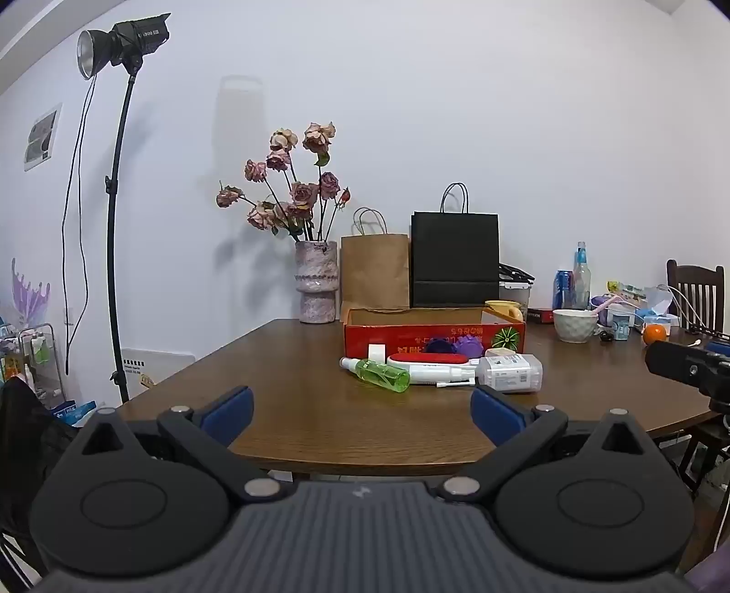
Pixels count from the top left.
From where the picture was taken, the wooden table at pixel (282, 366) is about 574 mm away.
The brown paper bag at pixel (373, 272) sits 1004 mm from the camera.
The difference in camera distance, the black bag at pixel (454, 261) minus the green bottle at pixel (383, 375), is 470 mm.
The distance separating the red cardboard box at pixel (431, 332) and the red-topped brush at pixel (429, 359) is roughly 70 mm.
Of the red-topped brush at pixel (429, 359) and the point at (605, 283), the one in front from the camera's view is the red-topped brush at pixel (429, 359).
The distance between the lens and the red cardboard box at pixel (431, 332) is 563 mm.
